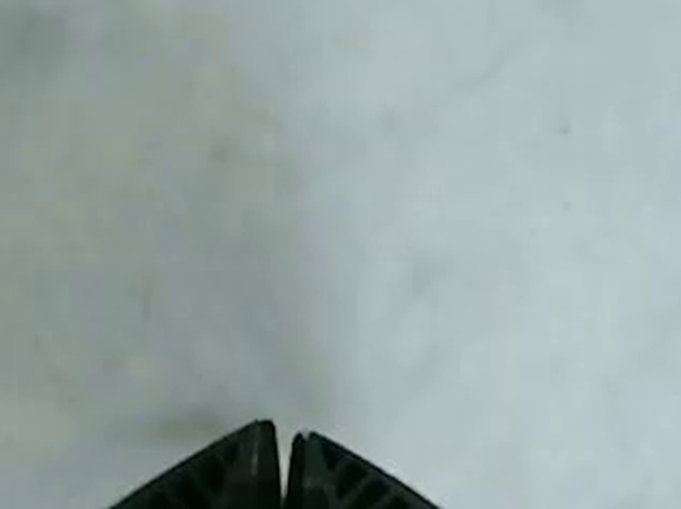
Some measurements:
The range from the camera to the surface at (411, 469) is 0.124 m.
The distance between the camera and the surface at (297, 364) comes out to 0.120 m.
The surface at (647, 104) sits 0.119 m from the camera.
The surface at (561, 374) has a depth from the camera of 0.124 m.
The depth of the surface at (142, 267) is 0.116 m.
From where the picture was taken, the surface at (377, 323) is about 0.120 m away.
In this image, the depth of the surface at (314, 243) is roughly 0.117 m.
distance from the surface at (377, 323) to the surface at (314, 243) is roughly 0.013 m
